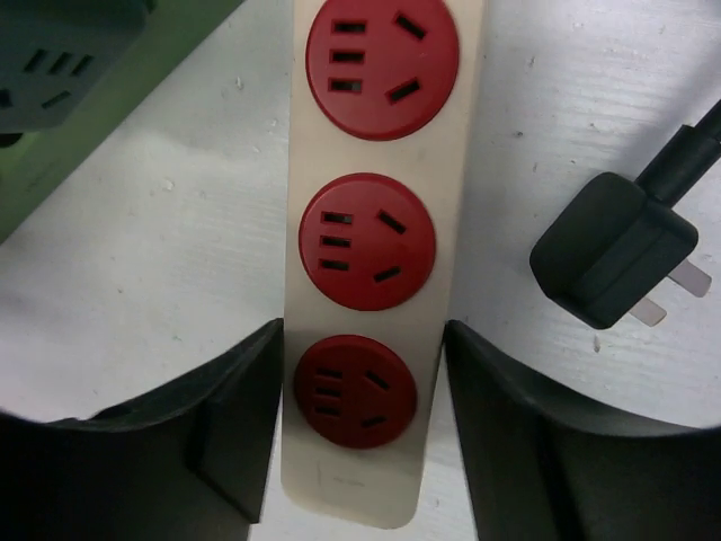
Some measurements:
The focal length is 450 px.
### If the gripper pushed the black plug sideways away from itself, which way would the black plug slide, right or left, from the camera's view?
right

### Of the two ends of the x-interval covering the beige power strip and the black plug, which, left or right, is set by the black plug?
right

